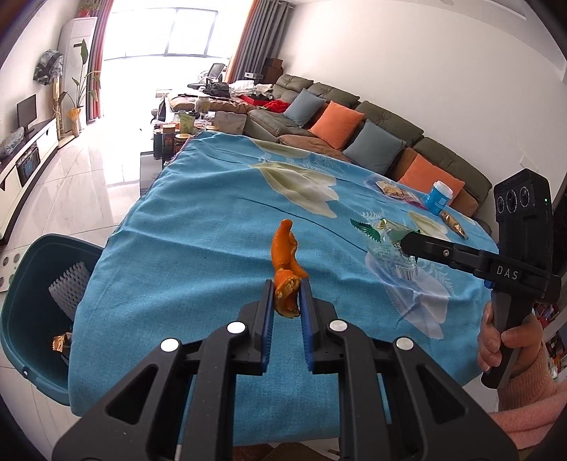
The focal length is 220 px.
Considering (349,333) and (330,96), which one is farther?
(330,96)

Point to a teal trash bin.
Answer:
(32, 312)

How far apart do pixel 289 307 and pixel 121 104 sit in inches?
178.44

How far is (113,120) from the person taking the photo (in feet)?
6.911

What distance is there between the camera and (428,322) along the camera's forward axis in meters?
0.185

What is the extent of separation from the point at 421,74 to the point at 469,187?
3.598ft

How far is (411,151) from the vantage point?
1.327 m

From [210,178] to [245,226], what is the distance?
0.087m

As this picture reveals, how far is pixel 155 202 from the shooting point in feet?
0.656

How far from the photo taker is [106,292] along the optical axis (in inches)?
4.57

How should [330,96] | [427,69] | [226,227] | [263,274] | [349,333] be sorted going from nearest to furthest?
[349,333] → [263,274] → [226,227] → [427,69] → [330,96]

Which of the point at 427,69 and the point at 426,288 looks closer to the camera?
the point at 426,288

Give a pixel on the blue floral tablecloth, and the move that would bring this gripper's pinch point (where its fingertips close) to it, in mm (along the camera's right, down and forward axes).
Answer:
(198, 248), offset (-74, -18, 44)

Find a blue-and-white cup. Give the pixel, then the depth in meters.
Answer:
[439, 197], 0.415 meters

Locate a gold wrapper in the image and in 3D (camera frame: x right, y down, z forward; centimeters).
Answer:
(454, 223), at (40.4, -1.2, 41.2)

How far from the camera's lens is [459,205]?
43.12 inches

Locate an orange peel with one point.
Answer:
[285,259]

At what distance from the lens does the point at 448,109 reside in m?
1.192

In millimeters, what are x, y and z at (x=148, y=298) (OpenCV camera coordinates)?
(-98, 49, 127)

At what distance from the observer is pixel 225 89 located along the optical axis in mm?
2283

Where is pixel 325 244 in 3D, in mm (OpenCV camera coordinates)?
(42, 17, 233)

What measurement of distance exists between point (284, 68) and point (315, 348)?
12.028ft
